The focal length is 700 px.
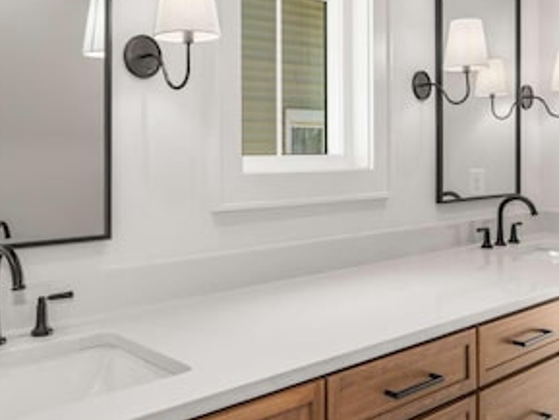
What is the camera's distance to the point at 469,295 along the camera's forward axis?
6.11ft

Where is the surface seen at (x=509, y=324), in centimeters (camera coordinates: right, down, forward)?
(56, 28, 179)

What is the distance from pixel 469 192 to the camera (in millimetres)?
2706

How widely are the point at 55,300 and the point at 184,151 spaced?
49cm

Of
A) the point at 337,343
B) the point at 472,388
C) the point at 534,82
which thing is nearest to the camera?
the point at 337,343

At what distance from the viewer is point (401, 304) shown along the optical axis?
174 cm

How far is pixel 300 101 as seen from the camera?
2.19 metres

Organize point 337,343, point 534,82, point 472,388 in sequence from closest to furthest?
point 337,343
point 472,388
point 534,82

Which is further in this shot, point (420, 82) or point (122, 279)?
point (420, 82)

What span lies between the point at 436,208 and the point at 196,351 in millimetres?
1466

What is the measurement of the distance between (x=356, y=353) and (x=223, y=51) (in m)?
0.86

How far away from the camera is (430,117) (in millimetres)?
2532

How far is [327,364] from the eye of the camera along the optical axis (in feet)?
4.34

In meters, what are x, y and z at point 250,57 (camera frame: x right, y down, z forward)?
(-0.09, -0.45, 2.02)

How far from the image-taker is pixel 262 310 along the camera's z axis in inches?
66.0

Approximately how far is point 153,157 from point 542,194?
2.01 meters

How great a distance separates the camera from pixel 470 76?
268 cm

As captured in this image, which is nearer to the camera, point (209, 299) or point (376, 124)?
point (209, 299)

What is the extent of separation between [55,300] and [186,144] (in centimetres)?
51

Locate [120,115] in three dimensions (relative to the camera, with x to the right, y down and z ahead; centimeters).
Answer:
(-38, -23, 162)

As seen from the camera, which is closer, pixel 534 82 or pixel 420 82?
pixel 420 82

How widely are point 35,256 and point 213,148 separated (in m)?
0.54

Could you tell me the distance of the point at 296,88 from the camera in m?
2.18
